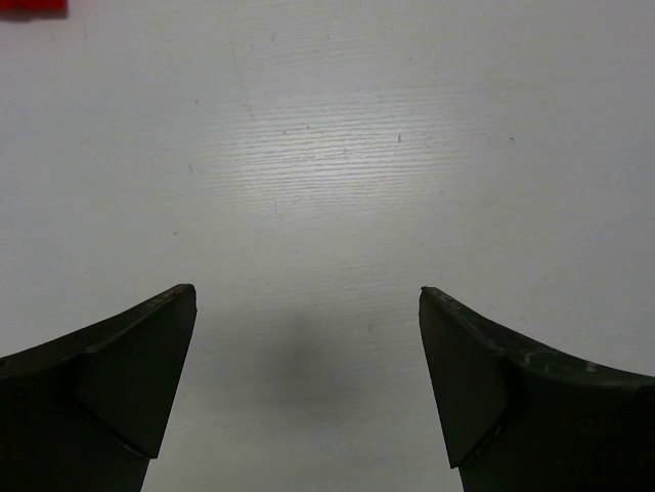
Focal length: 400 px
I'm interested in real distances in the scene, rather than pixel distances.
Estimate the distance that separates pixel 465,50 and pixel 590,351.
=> approximately 26.4 cm
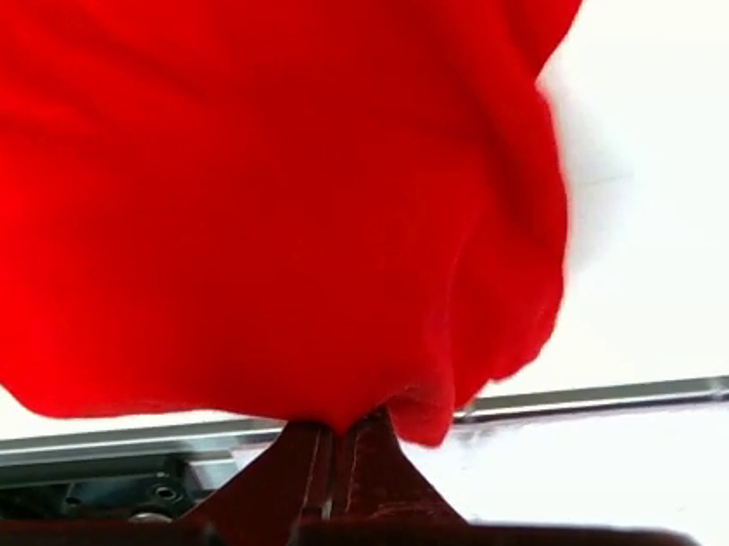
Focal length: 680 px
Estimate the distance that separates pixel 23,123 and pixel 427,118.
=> approximately 9.7 cm
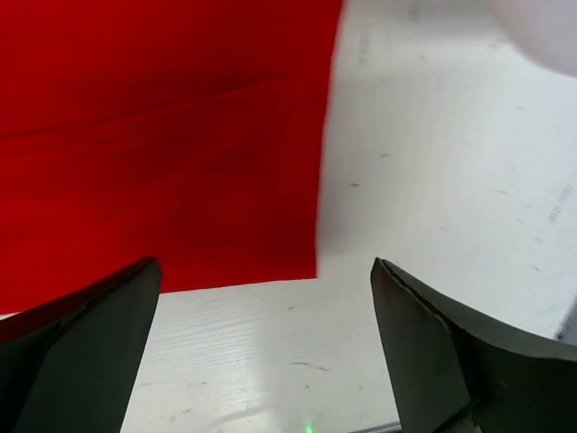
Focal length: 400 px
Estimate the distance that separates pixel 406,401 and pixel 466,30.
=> approximately 15.5 cm
